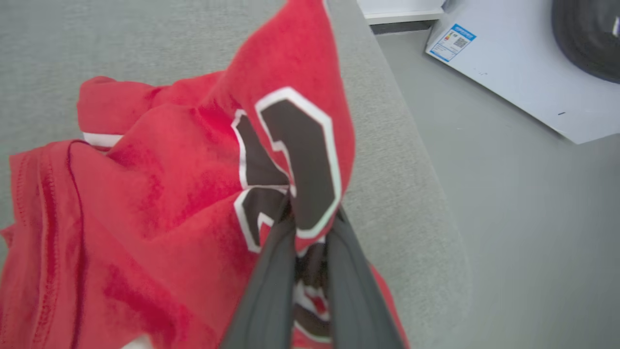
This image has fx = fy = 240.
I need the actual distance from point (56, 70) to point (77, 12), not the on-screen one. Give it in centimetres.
Around 6.2cm, point to point.
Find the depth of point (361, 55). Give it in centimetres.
Estimated at 22.5cm.
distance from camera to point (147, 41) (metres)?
It's 0.188m away.
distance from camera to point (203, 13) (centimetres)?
Maybe 20.6cm.
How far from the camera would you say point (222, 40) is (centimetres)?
I'd estimate 20.1cm.
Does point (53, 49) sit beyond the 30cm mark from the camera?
Nope
